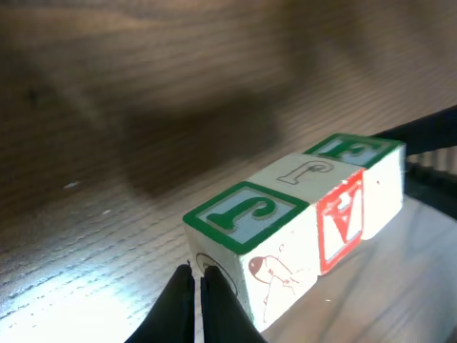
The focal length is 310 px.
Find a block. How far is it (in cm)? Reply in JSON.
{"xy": [375, 153], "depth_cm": 11.5}
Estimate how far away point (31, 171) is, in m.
0.113
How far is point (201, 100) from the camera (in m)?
0.149
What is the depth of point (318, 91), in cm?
19.2
